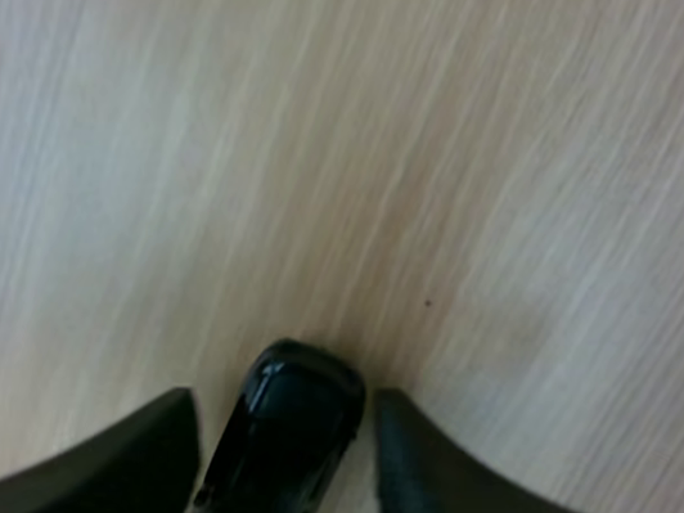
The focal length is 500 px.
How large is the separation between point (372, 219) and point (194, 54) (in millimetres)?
56

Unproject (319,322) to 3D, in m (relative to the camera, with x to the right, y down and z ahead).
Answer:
(-0.006, 0.016, 0.123)

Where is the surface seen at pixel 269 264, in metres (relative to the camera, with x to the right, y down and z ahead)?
(-0.018, 0.002, 0.122)

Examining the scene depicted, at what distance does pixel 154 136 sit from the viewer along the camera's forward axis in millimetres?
120

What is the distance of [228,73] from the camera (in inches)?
4.56

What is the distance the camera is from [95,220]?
12.4cm

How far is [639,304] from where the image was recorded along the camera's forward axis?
0.116 meters

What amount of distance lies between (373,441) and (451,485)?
62mm

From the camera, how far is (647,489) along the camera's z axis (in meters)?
0.123

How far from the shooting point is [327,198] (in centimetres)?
11.9

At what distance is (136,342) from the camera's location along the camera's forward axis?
0.128m

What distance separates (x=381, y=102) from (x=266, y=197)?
34 millimetres

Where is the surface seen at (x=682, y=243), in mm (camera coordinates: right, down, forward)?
(78, -3, 113)

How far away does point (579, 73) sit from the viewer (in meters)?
0.109

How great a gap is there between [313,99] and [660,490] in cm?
12.9

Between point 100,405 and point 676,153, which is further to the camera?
point 100,405

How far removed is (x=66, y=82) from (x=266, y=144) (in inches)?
1.99

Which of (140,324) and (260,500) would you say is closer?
(260,500)

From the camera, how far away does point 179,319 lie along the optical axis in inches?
4.98

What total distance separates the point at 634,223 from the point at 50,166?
0.459 feet
